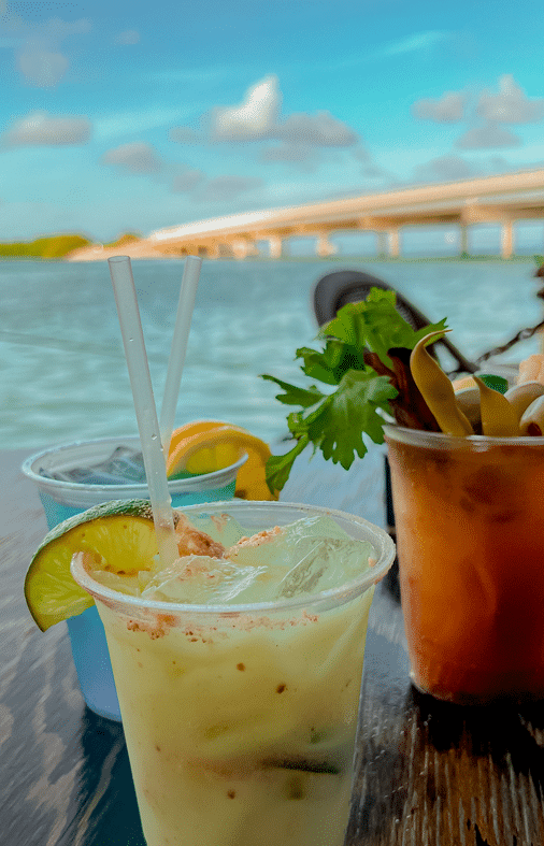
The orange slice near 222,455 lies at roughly 0.398 m from the camera.
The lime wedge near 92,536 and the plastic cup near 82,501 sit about 0.056 m from each other.
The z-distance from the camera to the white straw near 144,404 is 0.303 m.
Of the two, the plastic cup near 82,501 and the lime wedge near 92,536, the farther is the plastic cup.
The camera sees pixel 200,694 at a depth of 0.283 m.
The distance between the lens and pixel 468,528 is 0.365 m.
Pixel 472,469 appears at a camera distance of 0.359 m.
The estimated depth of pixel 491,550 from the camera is 0.364 m.
